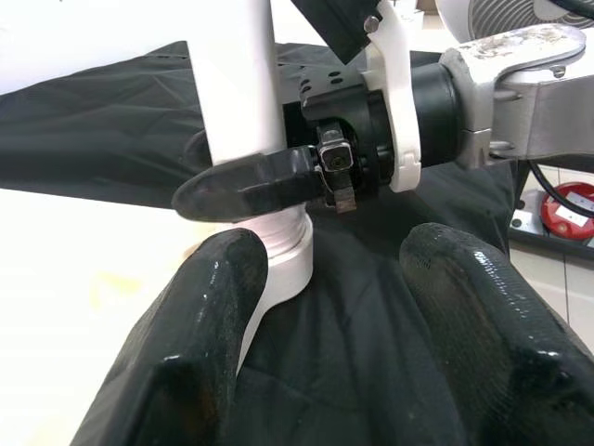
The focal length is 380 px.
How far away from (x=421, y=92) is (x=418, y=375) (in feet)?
0.42

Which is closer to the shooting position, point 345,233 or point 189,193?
point 189,193

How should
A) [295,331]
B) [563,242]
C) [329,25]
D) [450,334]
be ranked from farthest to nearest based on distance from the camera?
[563,242] > [295,331] > [329,25] > [450,334]

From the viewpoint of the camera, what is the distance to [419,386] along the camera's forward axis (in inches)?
6.89

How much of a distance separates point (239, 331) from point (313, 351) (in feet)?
0.39

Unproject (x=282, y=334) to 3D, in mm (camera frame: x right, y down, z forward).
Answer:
(-9, 60, 198)

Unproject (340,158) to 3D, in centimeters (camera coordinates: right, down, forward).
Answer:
(1.6, -2.5, 15.1)

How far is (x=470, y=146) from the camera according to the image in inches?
6.45

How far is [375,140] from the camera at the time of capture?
0.16m

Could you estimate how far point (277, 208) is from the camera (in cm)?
15.8

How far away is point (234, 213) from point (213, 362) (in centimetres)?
10.4

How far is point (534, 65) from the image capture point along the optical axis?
0.15 metres

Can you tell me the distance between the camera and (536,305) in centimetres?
6.1

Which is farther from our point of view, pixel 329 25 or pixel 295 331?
pixel 295 331

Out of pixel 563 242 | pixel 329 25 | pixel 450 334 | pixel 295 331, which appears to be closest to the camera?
pixel 450 334

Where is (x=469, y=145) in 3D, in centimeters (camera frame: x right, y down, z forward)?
(7.3, -3.3, 16.4)

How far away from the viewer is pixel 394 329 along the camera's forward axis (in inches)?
7.86

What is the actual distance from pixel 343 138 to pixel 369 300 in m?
0.10

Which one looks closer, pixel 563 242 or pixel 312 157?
pixel 312 157

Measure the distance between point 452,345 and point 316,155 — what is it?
3.94 inches

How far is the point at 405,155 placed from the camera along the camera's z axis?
157 millimetres

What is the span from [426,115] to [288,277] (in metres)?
0.10

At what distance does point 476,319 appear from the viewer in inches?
2.53
